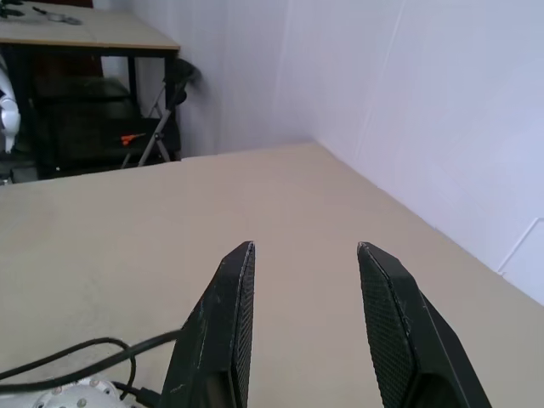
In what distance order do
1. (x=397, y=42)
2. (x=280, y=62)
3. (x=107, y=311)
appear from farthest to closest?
1. (x=280, y=62)
2. (x=397, y=42)
3. (x=107, y=311)

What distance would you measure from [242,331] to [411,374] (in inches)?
1.37

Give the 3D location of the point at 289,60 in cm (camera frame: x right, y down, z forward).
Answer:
(5.8, -37.5, 88.3)

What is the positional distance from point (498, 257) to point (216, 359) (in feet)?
2.178

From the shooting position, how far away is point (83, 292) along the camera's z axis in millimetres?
401

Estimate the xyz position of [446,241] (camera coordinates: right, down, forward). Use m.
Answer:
(0.343, 0.076, 0.635)

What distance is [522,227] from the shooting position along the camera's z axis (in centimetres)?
53.8

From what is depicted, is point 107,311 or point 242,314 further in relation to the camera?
point 107,311

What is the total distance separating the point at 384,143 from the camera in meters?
0.718

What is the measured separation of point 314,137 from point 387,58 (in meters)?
0.271

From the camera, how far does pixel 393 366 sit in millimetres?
72

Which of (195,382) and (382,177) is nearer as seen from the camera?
(195,382)

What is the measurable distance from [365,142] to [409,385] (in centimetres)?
73.9

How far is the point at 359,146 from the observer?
775 millimetres

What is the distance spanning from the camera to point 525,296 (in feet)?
1.783

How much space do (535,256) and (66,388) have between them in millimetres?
647

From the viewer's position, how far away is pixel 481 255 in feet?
1.972

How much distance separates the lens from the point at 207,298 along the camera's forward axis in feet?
0.246

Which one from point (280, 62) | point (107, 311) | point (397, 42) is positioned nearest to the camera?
point (107, 311)

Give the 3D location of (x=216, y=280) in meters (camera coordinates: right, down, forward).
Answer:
(-0.012, 0.019, 0.080)

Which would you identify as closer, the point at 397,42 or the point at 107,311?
the point at 107,311

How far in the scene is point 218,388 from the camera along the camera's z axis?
0.061 metres

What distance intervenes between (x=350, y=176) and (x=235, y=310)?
0.762m
